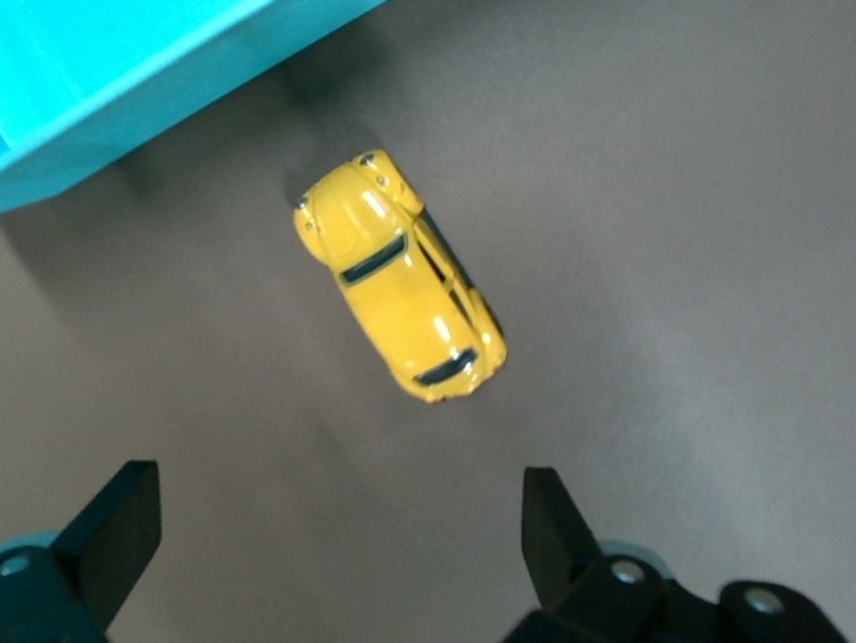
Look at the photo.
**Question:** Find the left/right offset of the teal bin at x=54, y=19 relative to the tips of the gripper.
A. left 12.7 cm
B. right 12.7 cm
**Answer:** A

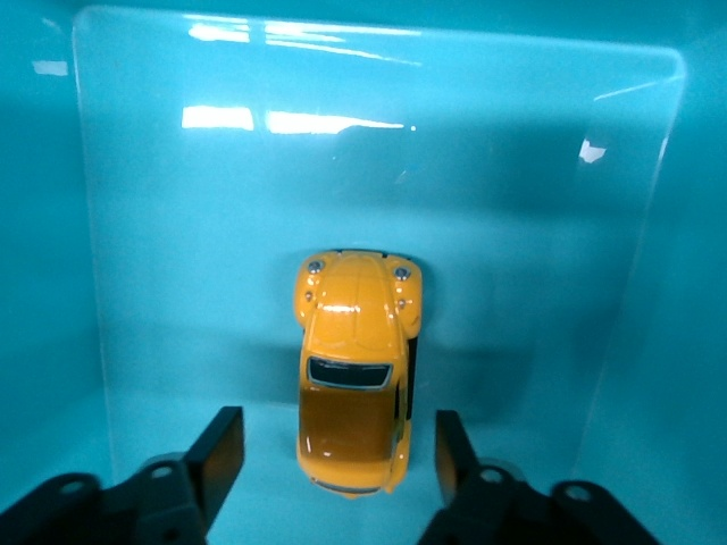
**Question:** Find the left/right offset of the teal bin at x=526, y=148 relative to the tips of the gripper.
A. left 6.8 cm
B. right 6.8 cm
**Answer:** B

